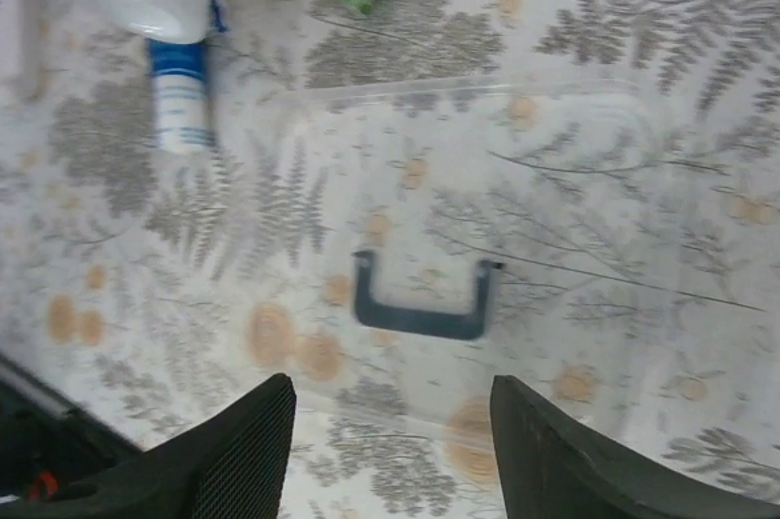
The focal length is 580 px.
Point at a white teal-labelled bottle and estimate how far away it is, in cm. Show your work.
Position in the image: (183, 131)
Endpoints: (176, 45), (186, 154)
Size in the image = √((186 − 176)² + (154 − 45)²) = 109 px
Physical size ≈ 6.6 cm
Distance = focal length × physical size ÷ size in the image = 580 × 6.6 ÷ 109 = 35.1 cm
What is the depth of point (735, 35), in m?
0.234
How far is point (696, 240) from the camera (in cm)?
24.1
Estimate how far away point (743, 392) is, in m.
0.232
